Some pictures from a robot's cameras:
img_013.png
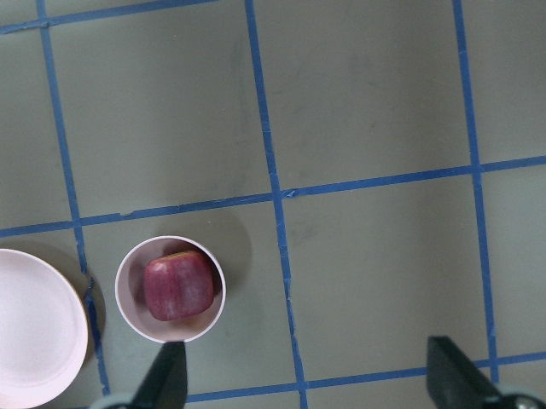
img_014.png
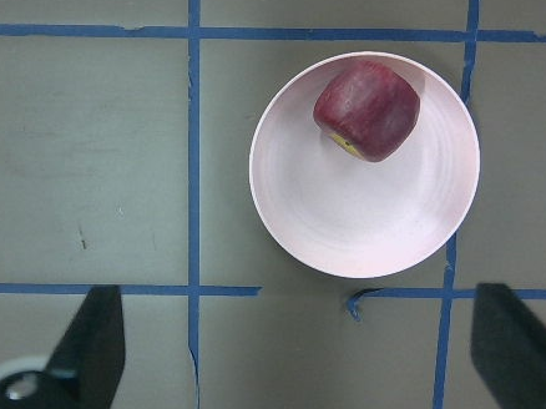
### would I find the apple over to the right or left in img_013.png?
Left.

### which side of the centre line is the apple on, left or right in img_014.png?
Right.

